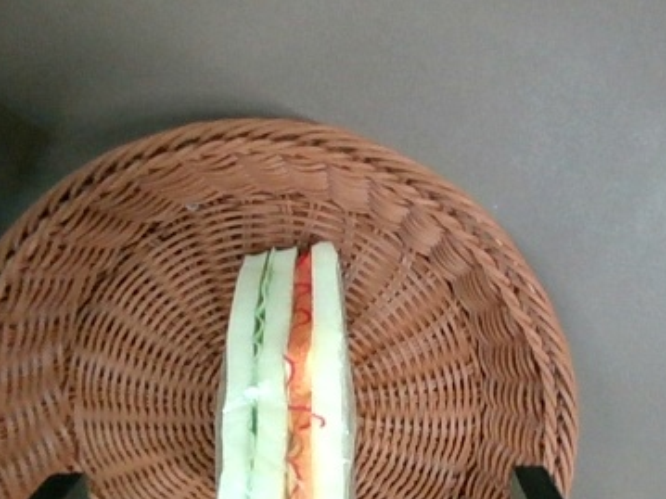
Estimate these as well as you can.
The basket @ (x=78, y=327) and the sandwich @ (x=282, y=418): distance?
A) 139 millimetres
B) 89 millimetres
A)
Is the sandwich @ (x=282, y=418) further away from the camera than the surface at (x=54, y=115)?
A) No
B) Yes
A)
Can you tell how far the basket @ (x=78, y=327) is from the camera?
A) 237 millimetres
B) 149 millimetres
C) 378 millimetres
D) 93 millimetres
C)
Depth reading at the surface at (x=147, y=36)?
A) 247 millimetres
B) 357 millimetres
B)
